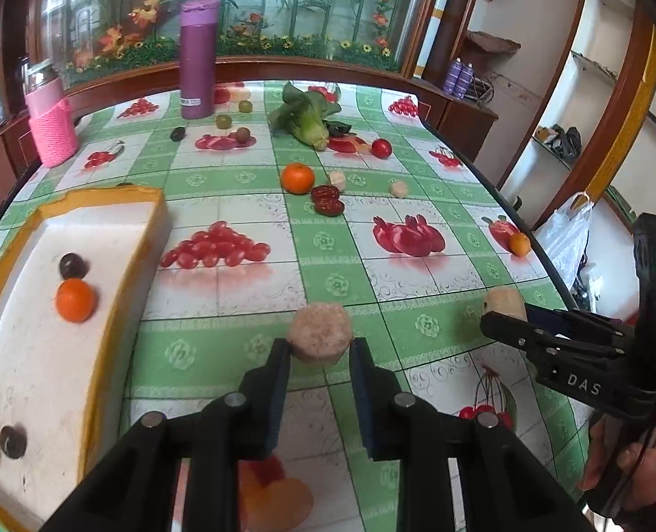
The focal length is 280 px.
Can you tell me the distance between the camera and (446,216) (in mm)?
331

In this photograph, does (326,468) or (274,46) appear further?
(274,46)

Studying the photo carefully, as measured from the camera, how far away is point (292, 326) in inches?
4.89

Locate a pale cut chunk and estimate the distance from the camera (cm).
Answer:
(319, 332), 11.9 cm

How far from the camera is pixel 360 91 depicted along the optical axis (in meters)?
0.515

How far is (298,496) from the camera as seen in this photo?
123mm

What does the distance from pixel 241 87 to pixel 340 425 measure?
1.878 ft

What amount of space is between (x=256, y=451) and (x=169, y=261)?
0.195 m

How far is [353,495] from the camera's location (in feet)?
0.420

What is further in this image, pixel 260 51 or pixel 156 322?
pixel 260 51

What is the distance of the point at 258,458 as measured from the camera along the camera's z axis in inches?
2.37

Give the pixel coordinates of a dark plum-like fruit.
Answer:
(72, 265)

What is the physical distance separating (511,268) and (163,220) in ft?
1.261

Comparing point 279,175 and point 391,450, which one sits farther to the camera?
point 279,175

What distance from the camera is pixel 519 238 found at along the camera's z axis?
1.011ft

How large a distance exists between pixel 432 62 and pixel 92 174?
1661 mm

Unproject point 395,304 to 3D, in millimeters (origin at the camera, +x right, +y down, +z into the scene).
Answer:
(57, 32, 229)

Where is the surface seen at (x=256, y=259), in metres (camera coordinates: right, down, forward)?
(-0.060, -0.005, 0.229)

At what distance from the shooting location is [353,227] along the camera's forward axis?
279 millimetres
